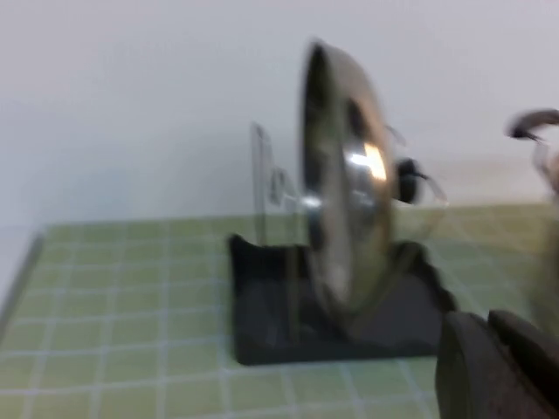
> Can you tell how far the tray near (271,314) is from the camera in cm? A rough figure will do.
Looks like 51 cm.
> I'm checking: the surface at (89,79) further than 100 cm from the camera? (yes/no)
no
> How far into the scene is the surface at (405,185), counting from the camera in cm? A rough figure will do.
It's about 45 cm away.
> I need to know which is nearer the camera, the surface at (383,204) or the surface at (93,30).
The surface at (383,204) is closest.
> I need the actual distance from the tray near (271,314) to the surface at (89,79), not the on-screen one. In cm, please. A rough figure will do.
Best guess: 31 cm.
